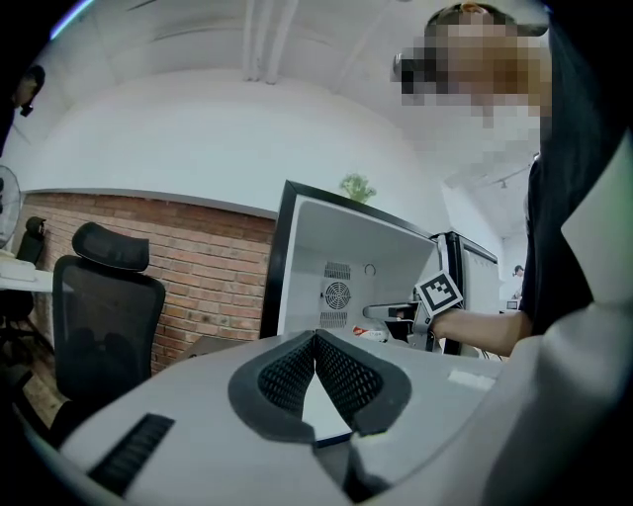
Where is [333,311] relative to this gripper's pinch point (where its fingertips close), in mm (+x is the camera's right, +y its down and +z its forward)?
(45, 121, 326)

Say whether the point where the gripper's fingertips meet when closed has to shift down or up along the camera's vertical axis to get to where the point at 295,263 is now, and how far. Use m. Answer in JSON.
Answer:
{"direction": "up", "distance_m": 0.028}

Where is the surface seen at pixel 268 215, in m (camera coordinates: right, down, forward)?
(-0.254, -0.205, 0.764)

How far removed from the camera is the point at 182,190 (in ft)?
1.939

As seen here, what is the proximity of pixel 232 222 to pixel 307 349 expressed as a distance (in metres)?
0.850

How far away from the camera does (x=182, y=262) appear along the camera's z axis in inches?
25.58

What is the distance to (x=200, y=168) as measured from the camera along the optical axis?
636 millimetres

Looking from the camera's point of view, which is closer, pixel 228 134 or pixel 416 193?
pixel 228 134

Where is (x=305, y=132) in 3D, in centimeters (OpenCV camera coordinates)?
(-8.0, -87.8, 90.3)

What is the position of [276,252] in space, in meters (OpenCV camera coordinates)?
(-0.054, -0.003, 0.199)

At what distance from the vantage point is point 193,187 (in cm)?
61.3

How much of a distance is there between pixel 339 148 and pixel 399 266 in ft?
3.241

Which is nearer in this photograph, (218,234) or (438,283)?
(438,283)

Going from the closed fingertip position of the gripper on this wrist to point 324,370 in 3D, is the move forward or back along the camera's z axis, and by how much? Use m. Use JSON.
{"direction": "back", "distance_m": 0.026}

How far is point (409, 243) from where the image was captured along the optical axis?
338 mm

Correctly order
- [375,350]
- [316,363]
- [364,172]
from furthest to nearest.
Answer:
[364,172] → [316,363] → [375,350]

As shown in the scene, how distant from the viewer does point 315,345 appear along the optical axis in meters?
0.097

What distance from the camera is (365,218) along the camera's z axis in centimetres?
26.7

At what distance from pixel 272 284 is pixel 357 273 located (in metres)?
0.357

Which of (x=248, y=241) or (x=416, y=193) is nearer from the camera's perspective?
(x=248, y=241)

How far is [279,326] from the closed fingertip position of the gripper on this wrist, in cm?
10.1

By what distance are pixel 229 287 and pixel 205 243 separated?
0.276m

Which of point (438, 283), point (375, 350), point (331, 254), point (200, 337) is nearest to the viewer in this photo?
point (375, 350)

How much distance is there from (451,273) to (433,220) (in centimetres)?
112.9

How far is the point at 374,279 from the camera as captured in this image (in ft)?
1.666

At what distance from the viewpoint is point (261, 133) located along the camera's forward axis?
0.790m
